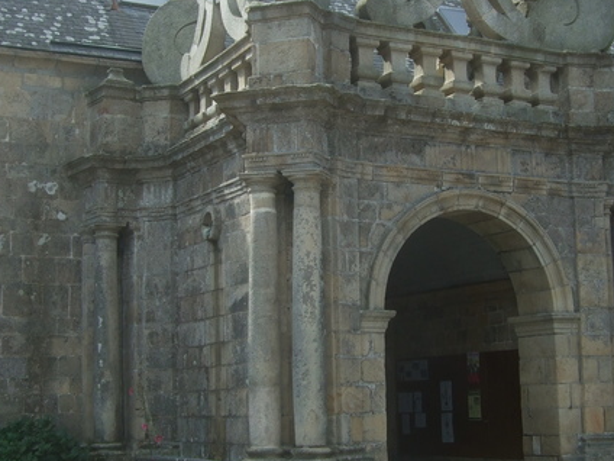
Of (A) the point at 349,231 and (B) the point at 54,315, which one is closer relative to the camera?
(A) the point at 349,231

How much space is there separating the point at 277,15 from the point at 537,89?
10.1 ft

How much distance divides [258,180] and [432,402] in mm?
5583

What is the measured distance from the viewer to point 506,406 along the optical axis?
1392cm

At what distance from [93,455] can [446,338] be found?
466 cm

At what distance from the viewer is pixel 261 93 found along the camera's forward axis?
421 inches

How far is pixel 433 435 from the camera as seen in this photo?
15.1m

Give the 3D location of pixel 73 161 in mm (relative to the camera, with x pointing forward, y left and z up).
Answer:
(13498, 2641, 779)

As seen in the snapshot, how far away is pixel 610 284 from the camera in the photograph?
483 inches

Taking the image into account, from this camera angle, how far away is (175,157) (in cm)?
1301

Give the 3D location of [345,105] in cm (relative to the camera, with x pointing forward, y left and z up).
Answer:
(1101, -36, 116)

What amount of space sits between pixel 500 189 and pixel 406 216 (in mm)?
1149

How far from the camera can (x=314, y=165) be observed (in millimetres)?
10683

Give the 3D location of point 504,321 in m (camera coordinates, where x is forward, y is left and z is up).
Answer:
(14.12, -2.34, -1.07)

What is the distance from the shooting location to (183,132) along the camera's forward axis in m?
13.5

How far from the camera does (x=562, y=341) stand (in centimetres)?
1208

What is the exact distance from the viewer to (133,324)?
13.1 m

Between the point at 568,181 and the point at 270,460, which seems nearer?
the point at 270,460

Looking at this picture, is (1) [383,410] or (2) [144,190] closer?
(1) [383,410]

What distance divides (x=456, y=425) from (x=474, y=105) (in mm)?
4532

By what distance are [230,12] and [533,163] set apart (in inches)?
139
